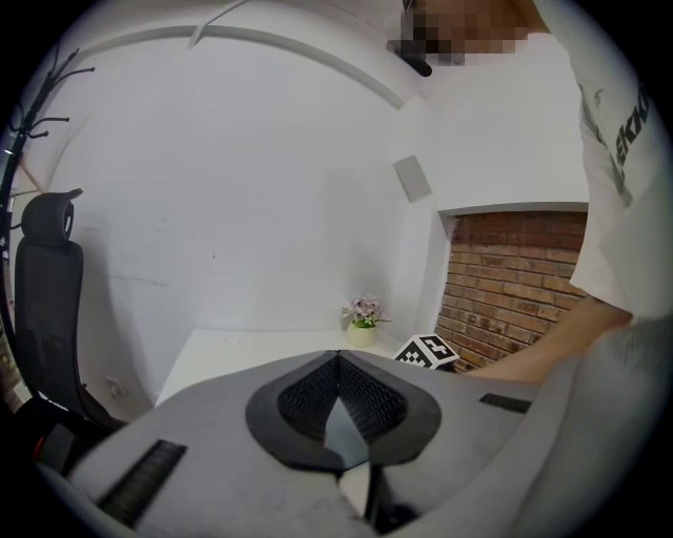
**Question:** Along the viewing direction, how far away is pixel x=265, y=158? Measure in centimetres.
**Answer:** 48.9 centimetres

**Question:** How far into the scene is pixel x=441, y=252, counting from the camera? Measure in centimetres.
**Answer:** 78.1 centimetres

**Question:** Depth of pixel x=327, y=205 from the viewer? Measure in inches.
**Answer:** 24.7 inches

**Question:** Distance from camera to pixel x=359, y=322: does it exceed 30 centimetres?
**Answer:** Yes

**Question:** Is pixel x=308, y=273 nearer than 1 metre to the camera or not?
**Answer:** Yes

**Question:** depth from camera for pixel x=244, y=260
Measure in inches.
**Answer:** 19.7 inches

